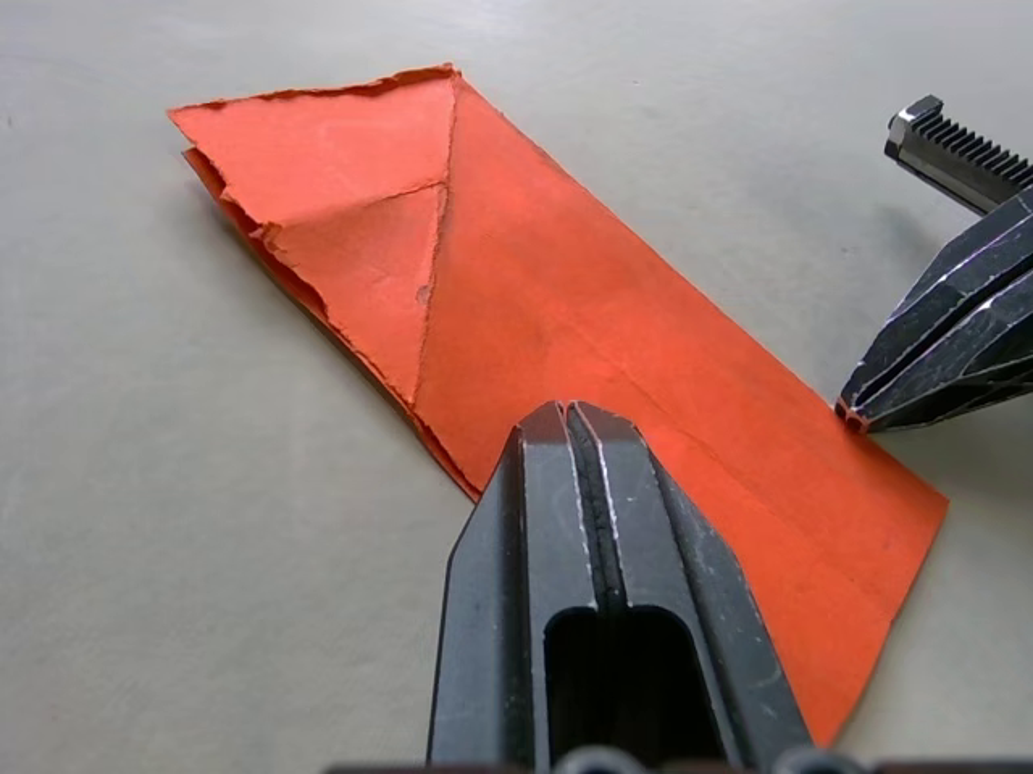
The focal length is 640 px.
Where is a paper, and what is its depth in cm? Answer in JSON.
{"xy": [493, 294], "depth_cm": 11.4}
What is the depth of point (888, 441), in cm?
12.9
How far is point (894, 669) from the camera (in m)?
0.098
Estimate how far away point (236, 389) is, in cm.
10.0
